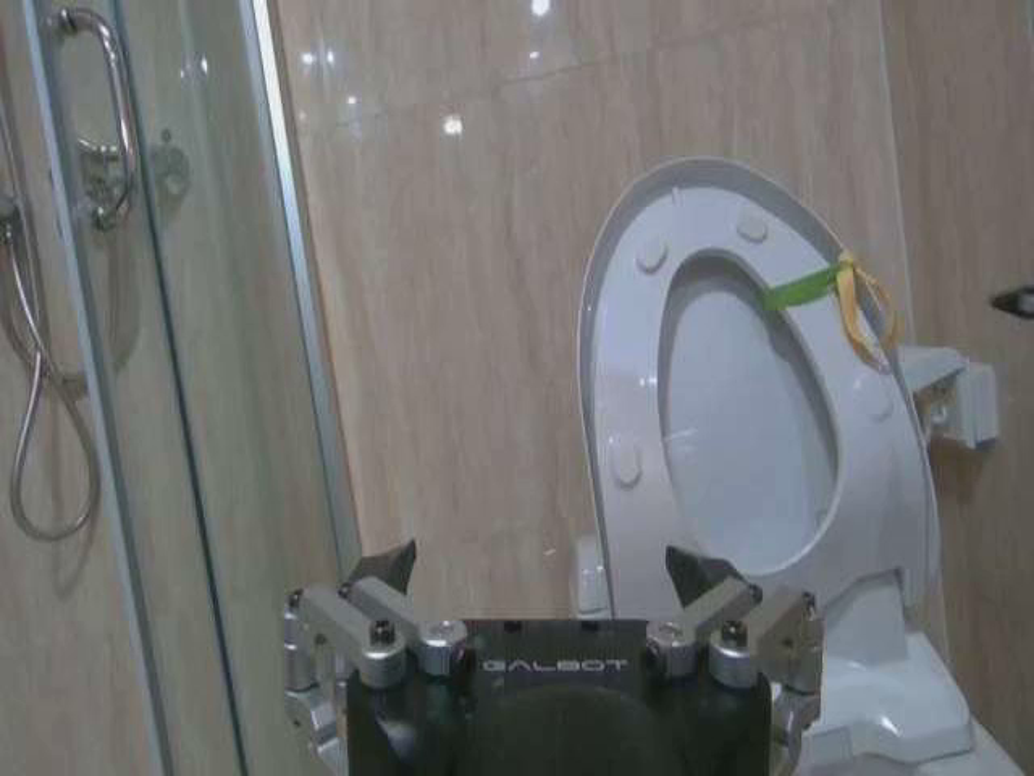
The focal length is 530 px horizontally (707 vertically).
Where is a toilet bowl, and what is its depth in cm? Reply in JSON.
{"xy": [748, 443], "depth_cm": 68.6}
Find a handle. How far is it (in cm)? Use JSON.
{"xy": [109, 214], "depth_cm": 54.5}
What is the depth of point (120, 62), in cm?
56.8
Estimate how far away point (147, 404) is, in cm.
58.3
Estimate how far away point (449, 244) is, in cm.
96.7
